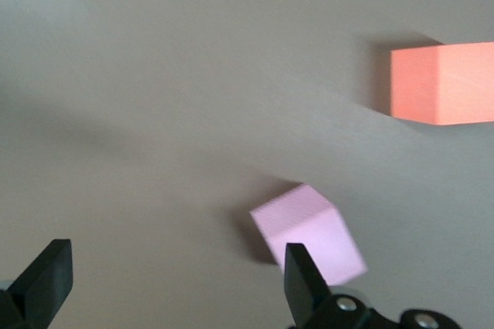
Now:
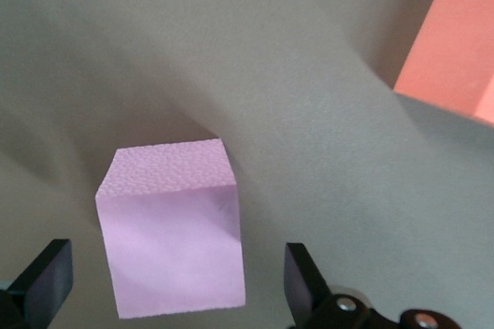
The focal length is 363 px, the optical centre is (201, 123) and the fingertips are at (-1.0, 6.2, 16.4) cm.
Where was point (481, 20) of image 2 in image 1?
[419, 73]
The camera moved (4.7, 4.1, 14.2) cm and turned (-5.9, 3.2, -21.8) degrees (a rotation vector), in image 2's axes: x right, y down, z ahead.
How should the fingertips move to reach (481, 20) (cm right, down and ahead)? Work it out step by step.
In image 1: (419, 73)
Lens distortion: small
Corrected for the turn = (419, 73) rotated by (5.9, -3.2, 21.8) degrees = (404, 117)
Shift in y = 117 - 20 = 97 px
Pixels from centre = 117 - 123 = -6 px
Depth = (focal length · move down - pixels from centre · move ahead) / shift = (363 · 4.1 - (-6) · 14.2) / 97 = (1488.3 - (-85.2)) / 97 = 1573.5 / 97 = 16.2 cm
Right of the camera = (x - centre x) · depth / focal length = (481 - 201) · 16.2 / 363 = 12.5 cm
Down from the camera = (y - centre y) · depth / focal length = (20 - 123) · 16.2 / 363 = -4.6 cm
Offset = (right, down, depth) - fingertips = (12.5, -4.6, 16.2) - (-1.0, 6.2, 16.4) = (13.5, -10.8, -0.2) cm
Is that point where the fingertips would close? no
